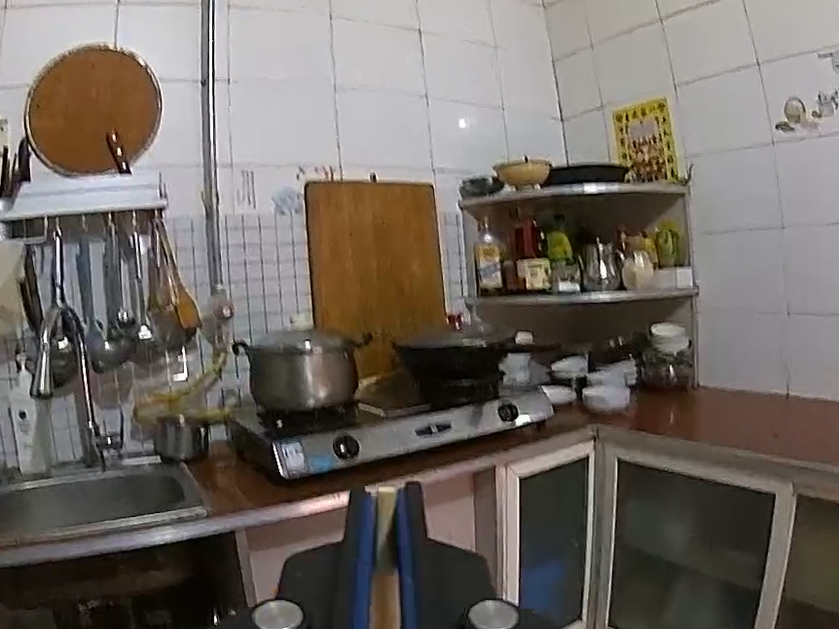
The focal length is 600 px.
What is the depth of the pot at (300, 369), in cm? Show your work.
True size ≈ 17.1 cm
Edges: (301, 330), (301, 411)
Size in the image = 411 - 330 = 81 px
Depth = focal length * true size / size in the image = 600 * 17.1 / 81 = 126.7 cm
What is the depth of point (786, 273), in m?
1.421
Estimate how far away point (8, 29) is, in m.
1.211
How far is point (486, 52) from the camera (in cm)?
195.0
